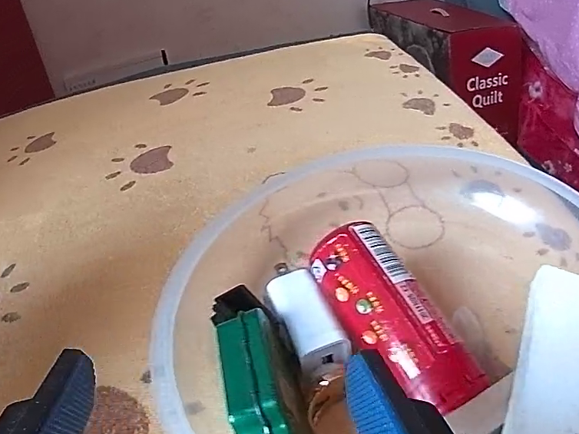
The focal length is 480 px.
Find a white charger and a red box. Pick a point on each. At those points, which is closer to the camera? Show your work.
White charger: pixel (309, 322), depth: about 18.2 cm
Red box: pixel (474, 61), depth: about 112.6 cm
Comparison: 18.2 < 112.6
Closer: white charger
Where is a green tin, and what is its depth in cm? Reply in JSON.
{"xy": [263, 402], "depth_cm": 14.6}
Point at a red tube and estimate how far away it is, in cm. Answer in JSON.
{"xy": [398, 314], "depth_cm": 16.5}
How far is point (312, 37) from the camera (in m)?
1.601
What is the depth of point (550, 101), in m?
1.084
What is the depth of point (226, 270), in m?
0.241
